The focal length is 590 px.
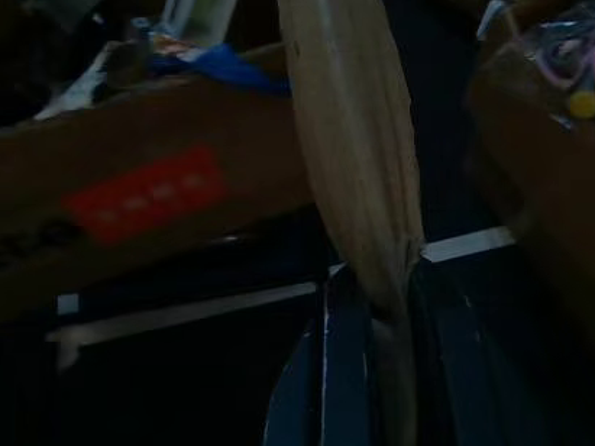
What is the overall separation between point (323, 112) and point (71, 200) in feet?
1.047

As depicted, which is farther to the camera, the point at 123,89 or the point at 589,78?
the point at 589,78

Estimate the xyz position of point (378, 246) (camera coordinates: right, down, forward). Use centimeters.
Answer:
(1.3, 0.4, 9.2)

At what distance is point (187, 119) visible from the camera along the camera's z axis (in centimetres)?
36.7

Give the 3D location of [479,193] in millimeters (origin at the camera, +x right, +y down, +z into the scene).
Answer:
(296, -49, 937)

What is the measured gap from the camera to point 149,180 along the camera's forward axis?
1.309 feet

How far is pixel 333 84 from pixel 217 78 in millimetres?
257

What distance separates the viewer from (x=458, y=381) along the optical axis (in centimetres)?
6.9

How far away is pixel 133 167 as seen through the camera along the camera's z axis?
383 millimetres

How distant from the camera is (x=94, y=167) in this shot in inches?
14.52

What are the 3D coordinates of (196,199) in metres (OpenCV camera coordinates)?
(-0.074, -0.018, 0.436)

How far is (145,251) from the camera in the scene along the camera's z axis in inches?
18.23

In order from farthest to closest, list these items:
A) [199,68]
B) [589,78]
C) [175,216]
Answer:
[589,78], [175,216], [199,68]

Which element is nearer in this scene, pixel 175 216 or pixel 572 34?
pixel 175 216

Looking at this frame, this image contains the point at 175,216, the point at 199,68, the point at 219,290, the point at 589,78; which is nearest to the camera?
the point at 199,68

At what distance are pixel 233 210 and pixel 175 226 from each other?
0.151ft

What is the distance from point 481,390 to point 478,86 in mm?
769

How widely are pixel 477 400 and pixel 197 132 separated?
0.334 m

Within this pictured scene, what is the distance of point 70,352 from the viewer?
2.821 ft

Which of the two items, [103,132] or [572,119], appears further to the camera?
[572,119]

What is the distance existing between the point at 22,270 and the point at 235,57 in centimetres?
20.9

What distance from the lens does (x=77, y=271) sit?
0.444m

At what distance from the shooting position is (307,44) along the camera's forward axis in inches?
4.18
